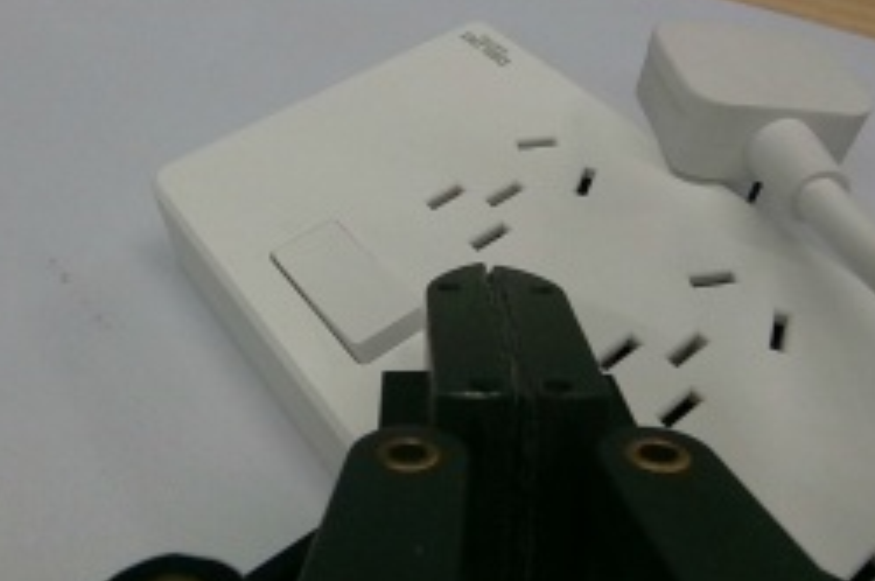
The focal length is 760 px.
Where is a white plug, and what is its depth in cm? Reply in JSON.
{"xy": [750, 89], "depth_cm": 13.5}
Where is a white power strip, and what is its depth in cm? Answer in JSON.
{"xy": [593, 239], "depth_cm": 13.4}
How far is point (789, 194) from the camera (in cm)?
12.4
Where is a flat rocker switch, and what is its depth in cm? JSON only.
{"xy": [348, 285], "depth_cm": 12.9}
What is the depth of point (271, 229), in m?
0.14
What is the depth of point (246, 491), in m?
0.13
